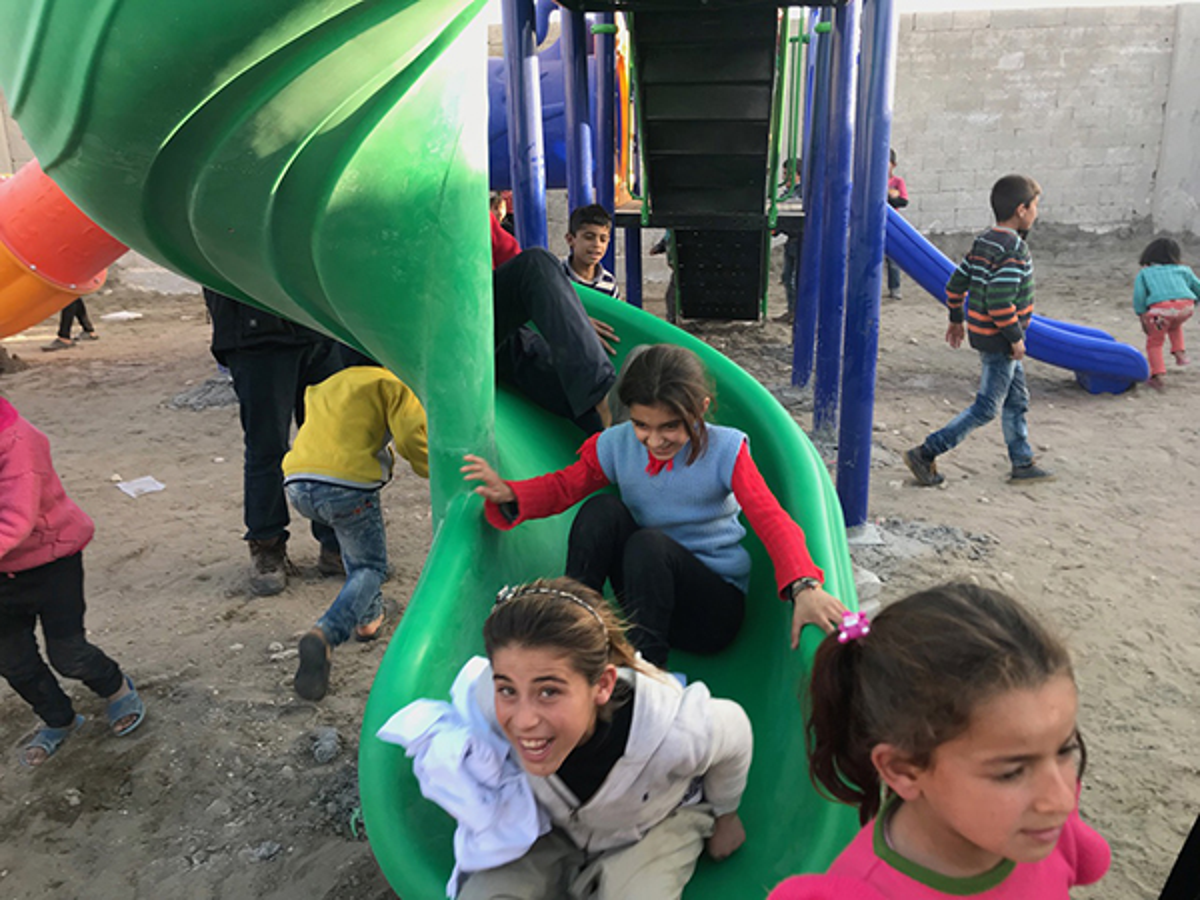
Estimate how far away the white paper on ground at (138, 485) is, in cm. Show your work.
Opposite edges: (121, 491), (163, 482)
True size ≈ 20.2 cm
Size in the image = √((163 - 121)² + (491 - 482)²) = 43 px
Focal length ≈ 940 px
Depth = focal length · true size / size in the image = 940 · 20.2 / 43 = 441.6 cm
